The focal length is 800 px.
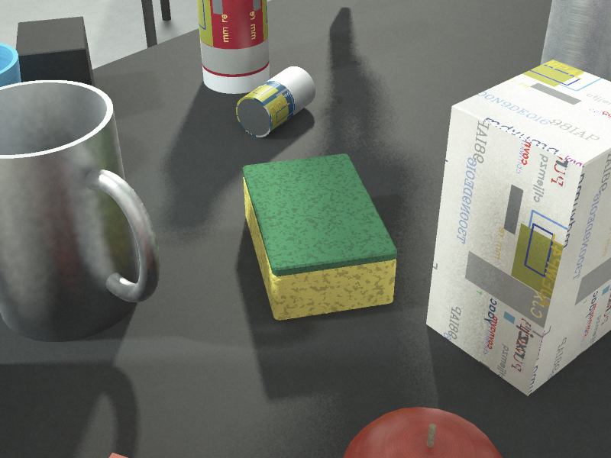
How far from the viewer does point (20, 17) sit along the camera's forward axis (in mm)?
2565

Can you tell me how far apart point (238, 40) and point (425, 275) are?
10.62 inches

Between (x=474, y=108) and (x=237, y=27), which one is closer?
(x=474, y=108)

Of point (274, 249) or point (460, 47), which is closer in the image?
point (274, 249)

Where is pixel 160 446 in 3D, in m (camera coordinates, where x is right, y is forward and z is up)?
(-0.068, 0.372, -0.101)

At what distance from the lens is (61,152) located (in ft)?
1.199

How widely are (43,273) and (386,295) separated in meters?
0.182

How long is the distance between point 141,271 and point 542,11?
574 millimetres

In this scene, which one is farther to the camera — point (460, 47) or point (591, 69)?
point (460, 47)

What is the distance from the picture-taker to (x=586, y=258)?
1.188 ft

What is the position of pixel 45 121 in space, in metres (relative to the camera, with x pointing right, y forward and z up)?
(-0.141, 0.433, 0.058)

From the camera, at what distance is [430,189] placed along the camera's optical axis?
544 mm

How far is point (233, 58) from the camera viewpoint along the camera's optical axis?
641 millimetres

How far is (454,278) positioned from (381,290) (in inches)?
2.00

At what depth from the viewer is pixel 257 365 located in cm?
41.3

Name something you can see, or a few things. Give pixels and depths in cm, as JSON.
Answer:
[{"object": "mug", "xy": [68, 215], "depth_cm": 38.5}, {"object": "box", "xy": [526, 224], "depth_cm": 35.1}, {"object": "battery", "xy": [275, 101], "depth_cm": 58.9}, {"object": "sponge", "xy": [318, 237], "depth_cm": 43.8}]

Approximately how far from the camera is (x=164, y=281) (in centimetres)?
46.7

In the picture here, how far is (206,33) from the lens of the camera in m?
0.638
